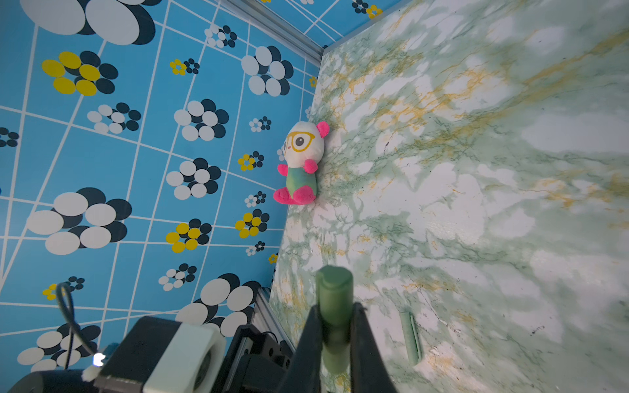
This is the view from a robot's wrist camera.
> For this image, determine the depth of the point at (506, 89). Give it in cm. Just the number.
25.5
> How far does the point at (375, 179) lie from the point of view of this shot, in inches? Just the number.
15.5
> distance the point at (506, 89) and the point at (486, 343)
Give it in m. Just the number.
0.266
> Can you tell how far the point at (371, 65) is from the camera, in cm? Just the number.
45.4
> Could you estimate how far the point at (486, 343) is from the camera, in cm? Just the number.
23.0
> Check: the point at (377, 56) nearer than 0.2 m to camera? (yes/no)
No
